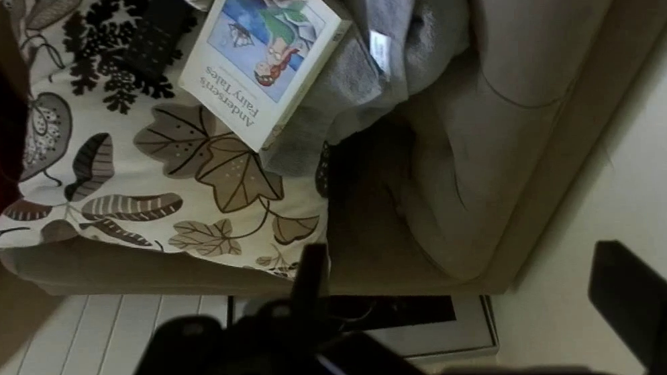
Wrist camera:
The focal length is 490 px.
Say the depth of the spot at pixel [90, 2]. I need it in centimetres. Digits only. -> 62.7
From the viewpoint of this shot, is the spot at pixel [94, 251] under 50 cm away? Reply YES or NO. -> NO.
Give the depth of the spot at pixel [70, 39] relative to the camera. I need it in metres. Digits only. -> 0.630
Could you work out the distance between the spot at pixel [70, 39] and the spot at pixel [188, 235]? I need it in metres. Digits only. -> 0.278
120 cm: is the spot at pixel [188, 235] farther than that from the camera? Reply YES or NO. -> NO.
